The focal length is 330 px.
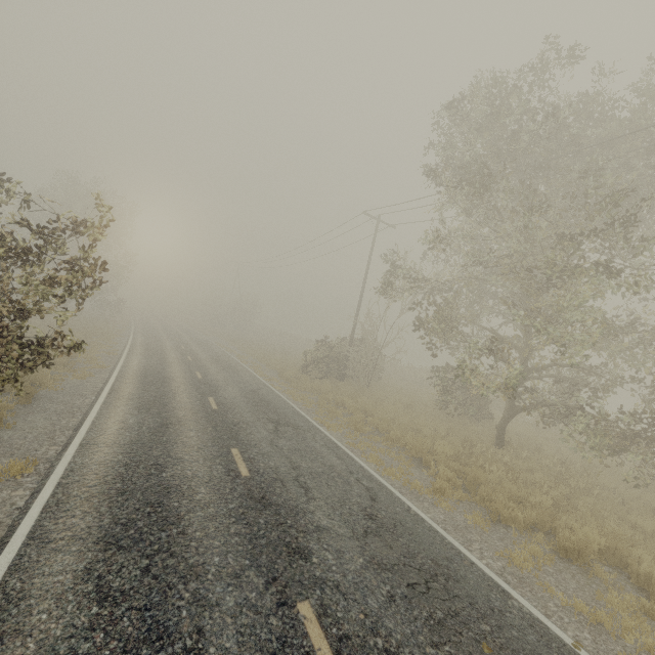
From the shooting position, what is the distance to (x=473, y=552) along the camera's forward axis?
659 cm

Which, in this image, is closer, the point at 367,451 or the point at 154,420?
the point at 154,420

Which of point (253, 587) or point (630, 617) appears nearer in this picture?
point (253, 587)

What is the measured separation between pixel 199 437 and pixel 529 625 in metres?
8.04

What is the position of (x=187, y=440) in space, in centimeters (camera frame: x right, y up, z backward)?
(-380, -308, -891)

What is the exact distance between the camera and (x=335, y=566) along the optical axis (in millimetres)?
5203

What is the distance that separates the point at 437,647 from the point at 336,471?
4.74 meters

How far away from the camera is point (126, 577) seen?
4391 millimetres

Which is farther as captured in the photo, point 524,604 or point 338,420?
point 338,420

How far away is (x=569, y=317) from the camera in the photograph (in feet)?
32.3

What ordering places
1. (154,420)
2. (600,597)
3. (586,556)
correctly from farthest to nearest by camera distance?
(154,420), (586,556), (600,597)

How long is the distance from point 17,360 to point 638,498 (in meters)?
18.1

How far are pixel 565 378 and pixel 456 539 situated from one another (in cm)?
1126

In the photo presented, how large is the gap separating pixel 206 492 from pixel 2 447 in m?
5.07

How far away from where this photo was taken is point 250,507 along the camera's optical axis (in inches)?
251

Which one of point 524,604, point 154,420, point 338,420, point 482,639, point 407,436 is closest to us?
point 482,639

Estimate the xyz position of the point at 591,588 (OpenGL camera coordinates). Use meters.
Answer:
(4.97, -4.93, -6.17)

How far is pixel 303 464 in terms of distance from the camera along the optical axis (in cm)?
873

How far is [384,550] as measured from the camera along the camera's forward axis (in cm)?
585

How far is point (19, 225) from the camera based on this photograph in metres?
5.55

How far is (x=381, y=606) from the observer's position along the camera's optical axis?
4602mm
